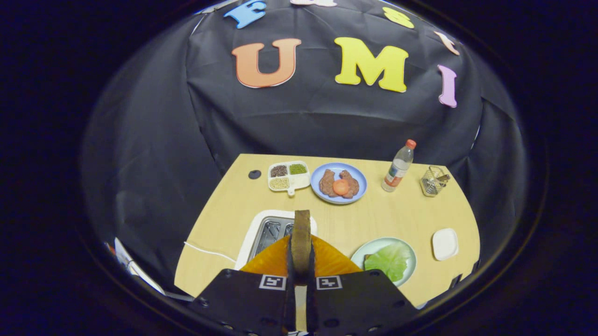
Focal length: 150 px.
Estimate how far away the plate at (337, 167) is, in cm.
55.7
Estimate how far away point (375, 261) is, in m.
0.281
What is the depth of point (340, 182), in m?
0.517
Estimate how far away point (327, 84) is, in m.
0.563
